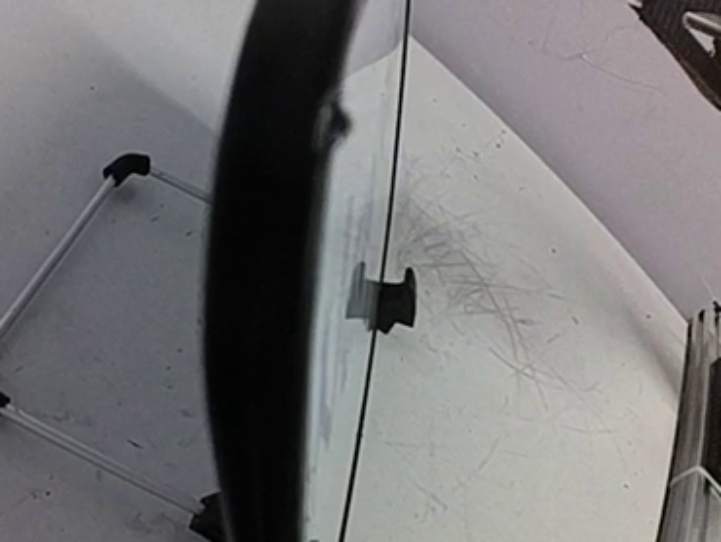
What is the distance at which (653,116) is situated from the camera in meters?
0.670

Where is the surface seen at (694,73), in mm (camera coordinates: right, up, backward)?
(142, 83, -248)

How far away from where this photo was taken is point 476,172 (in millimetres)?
575

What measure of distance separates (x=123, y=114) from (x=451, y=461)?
0.259m

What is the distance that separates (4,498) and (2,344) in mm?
62

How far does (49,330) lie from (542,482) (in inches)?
10.78

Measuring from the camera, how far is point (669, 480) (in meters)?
0.453

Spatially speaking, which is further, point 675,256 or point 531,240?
point 675,256

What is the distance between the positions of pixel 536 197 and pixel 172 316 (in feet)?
1.427

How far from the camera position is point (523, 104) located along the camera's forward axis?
2.420 feet

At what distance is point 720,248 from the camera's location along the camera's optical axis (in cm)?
67.7

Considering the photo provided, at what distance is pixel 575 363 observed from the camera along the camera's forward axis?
0.467 meters

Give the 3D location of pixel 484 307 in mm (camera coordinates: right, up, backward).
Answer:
(83, -24, -439)

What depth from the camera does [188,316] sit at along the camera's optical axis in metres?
0.287

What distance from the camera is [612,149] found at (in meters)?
0.705

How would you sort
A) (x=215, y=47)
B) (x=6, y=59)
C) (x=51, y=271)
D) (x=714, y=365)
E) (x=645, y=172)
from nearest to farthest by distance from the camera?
(x=51, y=271)
(x=6, y=59)
(x=215, y=47)
(x=714, y=365)
(x=645, y=172)

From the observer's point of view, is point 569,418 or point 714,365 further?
point 714,365
